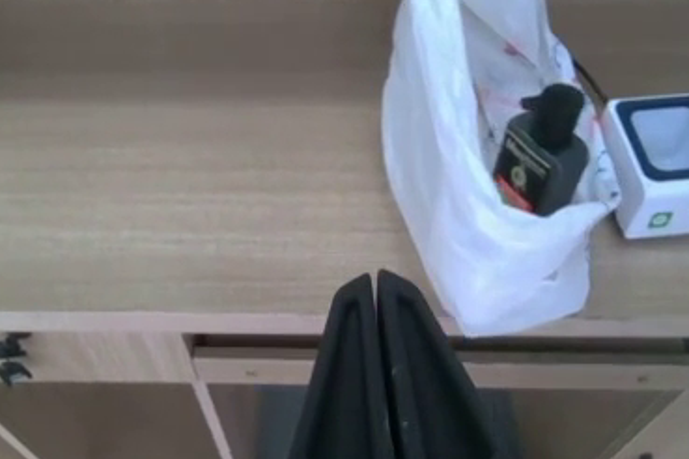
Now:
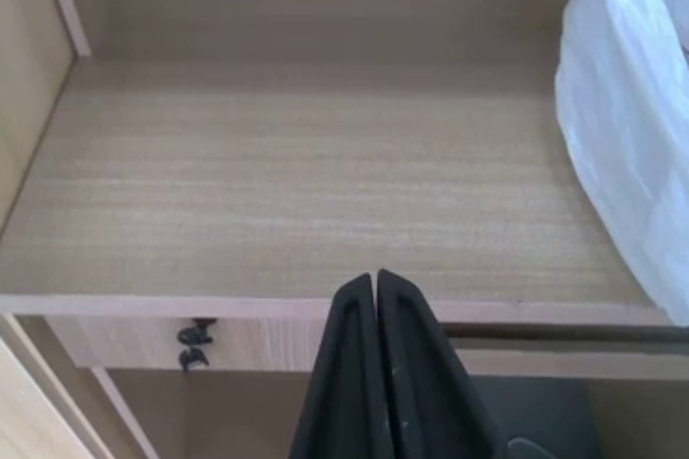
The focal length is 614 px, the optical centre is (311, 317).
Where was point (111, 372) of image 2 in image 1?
out of view
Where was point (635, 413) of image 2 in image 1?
[542, 417]
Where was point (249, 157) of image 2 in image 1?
[74, 169]
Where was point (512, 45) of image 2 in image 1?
[365, 51]
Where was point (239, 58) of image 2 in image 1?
[87, 68]
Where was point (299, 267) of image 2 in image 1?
[101, 280]
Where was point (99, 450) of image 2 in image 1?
out of view
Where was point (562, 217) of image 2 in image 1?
[378, 225]
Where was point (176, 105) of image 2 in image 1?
[13, 116]
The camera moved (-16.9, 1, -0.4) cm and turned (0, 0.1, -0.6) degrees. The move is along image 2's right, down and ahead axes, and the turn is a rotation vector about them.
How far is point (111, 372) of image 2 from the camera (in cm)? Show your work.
Match in image 1: out of view, so can't triangulate
Estimated depth ≈ 70.3 cm
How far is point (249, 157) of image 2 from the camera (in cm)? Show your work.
Match in image 1: (74, 169)
Lens distortion: small
Corrected for the turn = (74, 169) rotated by (0, -0.1, 0.6) degrees = (74, 166)
Parallax in x = 74 − 249 = -175 px
Pixels from centre = 74 − 311 = -237 px
Depth = (focal length × move right − pixels from centre × move ahead) / parallax = (614 × (-16.9) − (-237) × (-0.4)) / (-175) = (-10376.6 − 94.8) / (-175) = -10471.4 / (-175) = 59.8 cm
